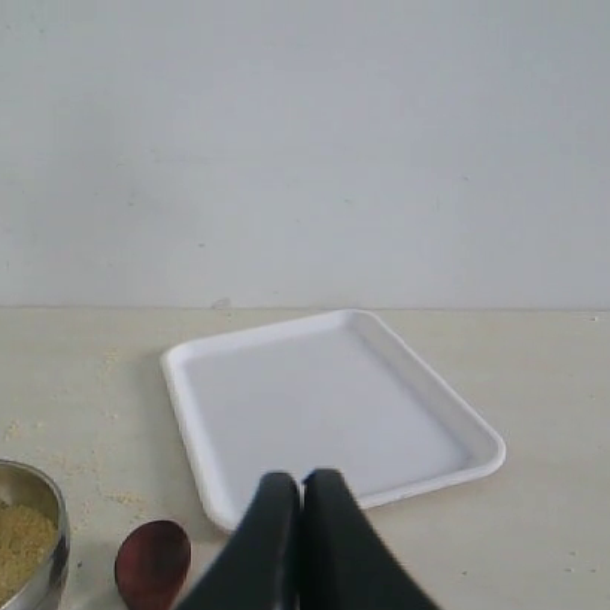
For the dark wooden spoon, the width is 39 mm.
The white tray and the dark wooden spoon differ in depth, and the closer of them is the dark wooden spoon.
